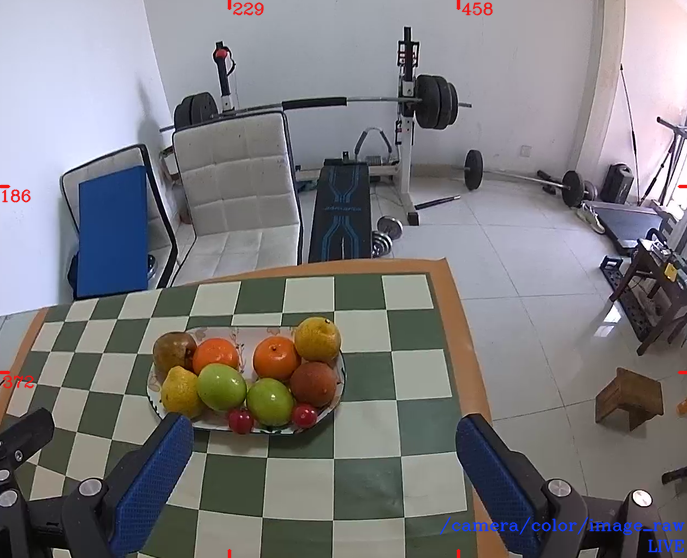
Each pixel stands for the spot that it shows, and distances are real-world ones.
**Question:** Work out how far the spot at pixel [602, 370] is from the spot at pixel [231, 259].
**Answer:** Roughly 165.0 centimeters

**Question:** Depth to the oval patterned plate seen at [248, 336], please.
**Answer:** Roughly 46.1 centimeters

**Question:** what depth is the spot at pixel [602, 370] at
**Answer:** Roughly 117.7 centimeters

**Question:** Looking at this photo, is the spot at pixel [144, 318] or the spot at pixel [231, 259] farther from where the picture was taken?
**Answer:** The spot at pixel [231, 259]

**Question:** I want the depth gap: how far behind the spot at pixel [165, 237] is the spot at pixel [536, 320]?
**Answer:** Roughly 24.7 centimeters

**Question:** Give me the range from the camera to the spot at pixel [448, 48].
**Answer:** Roughly 169.7 centimeters

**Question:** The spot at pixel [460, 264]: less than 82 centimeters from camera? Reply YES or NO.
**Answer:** NO

